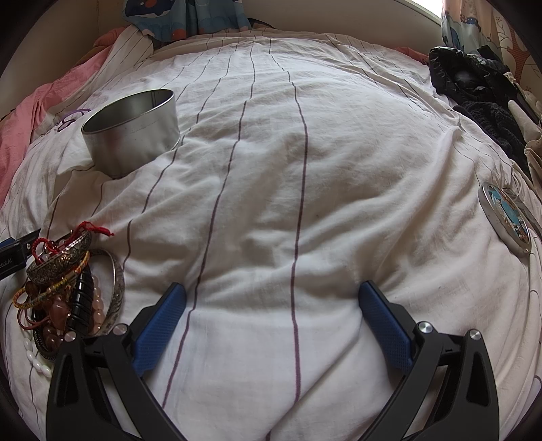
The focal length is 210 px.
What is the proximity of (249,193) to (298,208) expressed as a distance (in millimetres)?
30

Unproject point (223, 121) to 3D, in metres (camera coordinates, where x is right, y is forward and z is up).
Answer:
(-0.045, 0.170, 0.097)

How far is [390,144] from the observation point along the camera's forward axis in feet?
0.493

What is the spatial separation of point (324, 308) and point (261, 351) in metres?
0.034

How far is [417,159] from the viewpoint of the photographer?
0.479ft

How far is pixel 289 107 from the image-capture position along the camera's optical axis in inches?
7.00

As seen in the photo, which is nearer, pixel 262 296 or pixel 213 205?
pixel 262 296

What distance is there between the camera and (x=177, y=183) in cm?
12.8

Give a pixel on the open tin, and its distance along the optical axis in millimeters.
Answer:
(132, 129), 119 millimeters

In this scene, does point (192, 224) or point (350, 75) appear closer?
point (192, 224)

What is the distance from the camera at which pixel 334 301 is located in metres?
0.092

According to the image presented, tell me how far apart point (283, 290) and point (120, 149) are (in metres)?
0.158

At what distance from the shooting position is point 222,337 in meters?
0.081

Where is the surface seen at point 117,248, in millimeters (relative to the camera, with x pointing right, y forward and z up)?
(-98, 105, -14)

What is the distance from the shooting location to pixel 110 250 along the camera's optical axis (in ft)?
0.342

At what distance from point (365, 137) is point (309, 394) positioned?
177mm

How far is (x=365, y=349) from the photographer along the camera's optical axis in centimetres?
7.4

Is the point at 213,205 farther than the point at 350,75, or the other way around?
the point at 350,75
